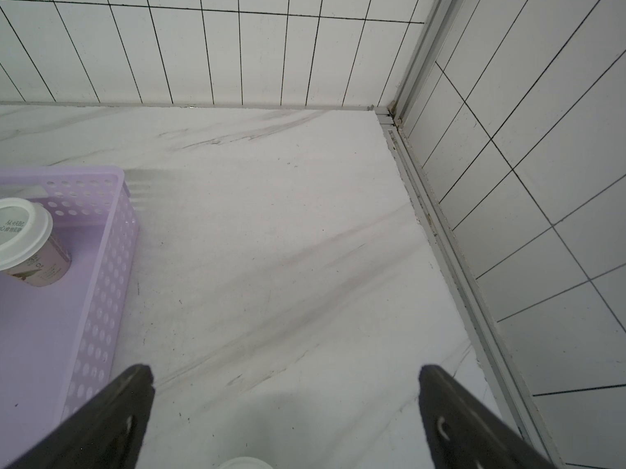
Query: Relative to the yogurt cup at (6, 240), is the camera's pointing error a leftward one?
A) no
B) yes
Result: A) no
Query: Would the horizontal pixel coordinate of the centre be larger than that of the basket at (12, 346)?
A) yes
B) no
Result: A) yes
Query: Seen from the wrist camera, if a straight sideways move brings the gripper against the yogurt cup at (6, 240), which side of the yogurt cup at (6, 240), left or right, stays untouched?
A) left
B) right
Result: A) left
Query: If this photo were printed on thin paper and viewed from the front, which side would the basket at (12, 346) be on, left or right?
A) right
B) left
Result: B) left
